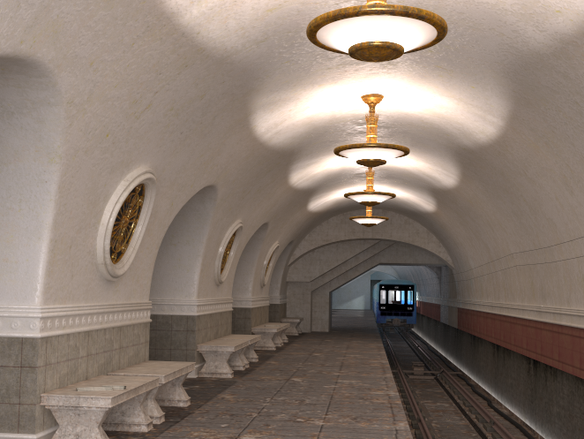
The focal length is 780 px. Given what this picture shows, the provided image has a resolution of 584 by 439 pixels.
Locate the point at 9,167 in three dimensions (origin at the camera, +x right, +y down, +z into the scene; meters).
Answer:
(-2.26, -0.42, 6.22)

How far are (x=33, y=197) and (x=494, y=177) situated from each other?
26.9 feet

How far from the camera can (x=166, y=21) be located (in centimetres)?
605

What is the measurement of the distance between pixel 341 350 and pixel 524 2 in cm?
1319

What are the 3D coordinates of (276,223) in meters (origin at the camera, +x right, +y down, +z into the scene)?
(-0.36, 0.10, 18.14)

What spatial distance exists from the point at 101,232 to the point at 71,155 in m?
1.37

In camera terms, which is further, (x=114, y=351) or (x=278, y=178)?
(x=278, y=178)

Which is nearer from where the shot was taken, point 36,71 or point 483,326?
point 36,71

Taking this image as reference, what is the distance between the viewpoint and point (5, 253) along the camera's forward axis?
6.45 meters

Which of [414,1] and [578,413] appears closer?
[414,1]

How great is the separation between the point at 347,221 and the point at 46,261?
18.8m

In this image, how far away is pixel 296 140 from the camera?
12.2 metres

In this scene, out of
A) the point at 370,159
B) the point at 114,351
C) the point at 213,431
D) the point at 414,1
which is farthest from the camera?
the point at 370,159

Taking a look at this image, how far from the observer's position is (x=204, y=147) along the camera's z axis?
30.8ft

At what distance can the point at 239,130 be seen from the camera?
9.91 meters

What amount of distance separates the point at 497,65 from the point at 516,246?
6.77 metres

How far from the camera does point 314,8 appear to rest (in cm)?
711

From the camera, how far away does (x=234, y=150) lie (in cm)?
1052

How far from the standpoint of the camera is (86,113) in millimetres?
6155

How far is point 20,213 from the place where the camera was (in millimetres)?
6385

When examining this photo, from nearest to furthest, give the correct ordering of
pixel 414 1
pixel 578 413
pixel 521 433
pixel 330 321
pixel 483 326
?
1. pixel 414 1
2. pixel 578 413
3. pixel 521 433
4. pixel 483 326
5. pixel 330 321

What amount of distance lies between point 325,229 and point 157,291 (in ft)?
42.2

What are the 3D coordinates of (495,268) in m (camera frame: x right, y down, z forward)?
(4.44, 1.08, 17.17)
